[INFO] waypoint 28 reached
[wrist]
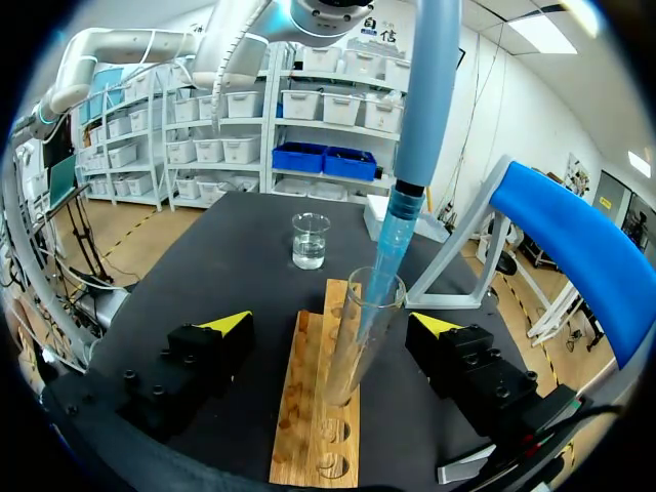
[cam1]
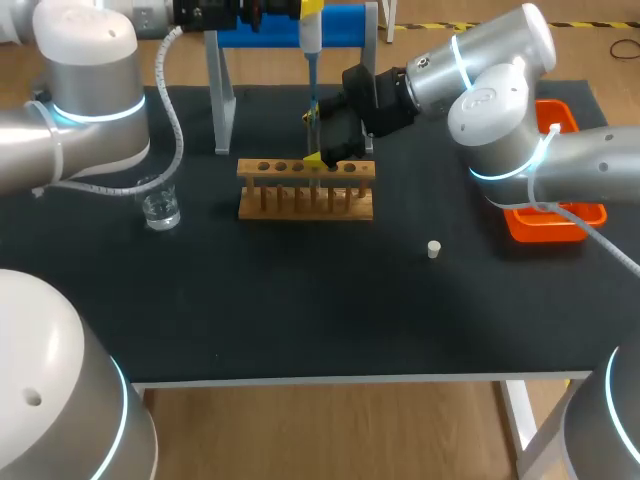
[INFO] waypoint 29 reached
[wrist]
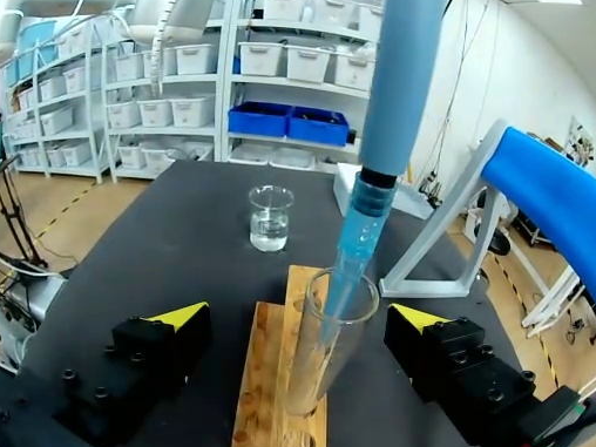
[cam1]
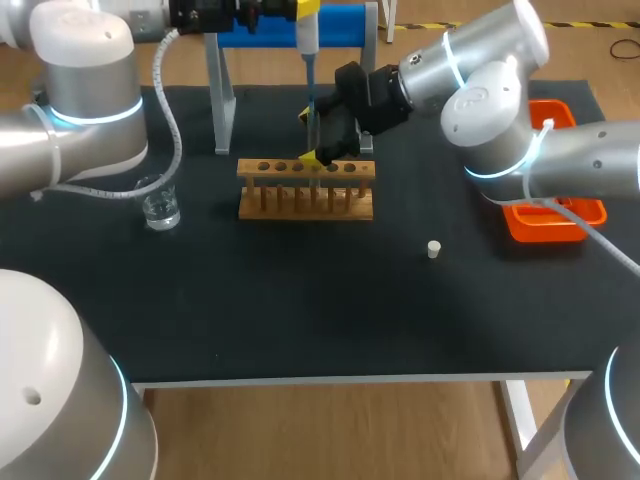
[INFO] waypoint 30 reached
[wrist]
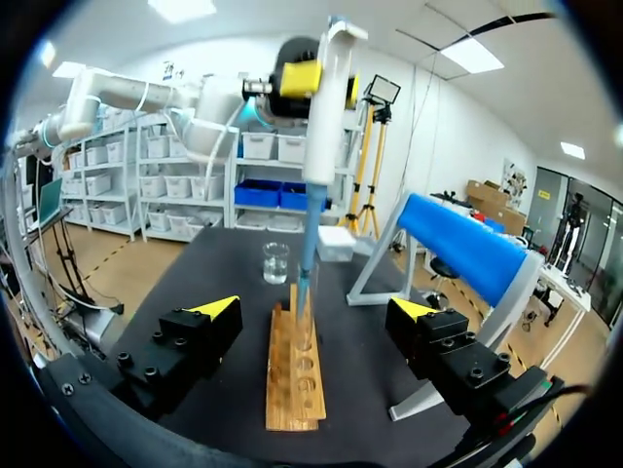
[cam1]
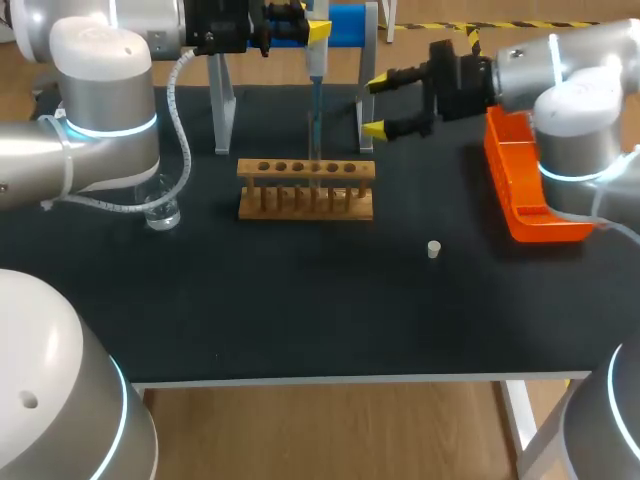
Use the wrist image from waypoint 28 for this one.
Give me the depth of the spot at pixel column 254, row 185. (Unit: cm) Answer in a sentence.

The range from the camera to the spot at pixel column 254, row 185 is 186.3 cm.

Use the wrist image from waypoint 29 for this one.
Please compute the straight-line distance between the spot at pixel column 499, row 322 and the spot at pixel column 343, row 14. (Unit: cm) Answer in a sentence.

The direct distance between the spot at pixel column 499, row 322 and the spot at pixel column 343, row 14 works out to 179.5 cm.

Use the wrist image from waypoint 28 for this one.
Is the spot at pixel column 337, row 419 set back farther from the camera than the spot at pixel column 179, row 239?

nope

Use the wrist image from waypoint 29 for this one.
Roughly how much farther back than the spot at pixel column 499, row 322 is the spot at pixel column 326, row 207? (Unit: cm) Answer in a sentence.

The depth gap between the spot at pixel column 499, row 322 and the farther spot at pixel column 326, row 207 is 22.5 cm.

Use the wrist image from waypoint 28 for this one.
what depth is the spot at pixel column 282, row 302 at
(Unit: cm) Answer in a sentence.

The depth of the spot at pixel column 282, row 302 is 31.2 cm.

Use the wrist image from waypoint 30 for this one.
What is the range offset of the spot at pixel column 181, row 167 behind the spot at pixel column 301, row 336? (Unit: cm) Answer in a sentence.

The additional distance from the camera to the spot at pixel column 181, row 167, beyond the spot at pixel column 301, row 336, is 181.4 cm.

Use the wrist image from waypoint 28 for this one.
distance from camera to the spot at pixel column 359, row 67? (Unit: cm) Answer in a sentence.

The camera is separated from the spot at pixel column 359, row 67 by 126.7 cm.

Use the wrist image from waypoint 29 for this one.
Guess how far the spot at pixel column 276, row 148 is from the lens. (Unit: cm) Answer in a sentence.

The spot at pixel column 276, row 148 appears at a camera distance of 209.4 cm.

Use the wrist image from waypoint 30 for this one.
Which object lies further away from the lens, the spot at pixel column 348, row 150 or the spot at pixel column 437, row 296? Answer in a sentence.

Of the two, the spot at pixel column 348, row 150 and the spot at pixel column 437, row 296, the farther is the spot at pixel column 348, row 150.

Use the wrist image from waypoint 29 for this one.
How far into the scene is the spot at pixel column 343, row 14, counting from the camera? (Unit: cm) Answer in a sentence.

The camera's distance to the spot at pixel column 343, row 14 comes out to 118.9 cm.

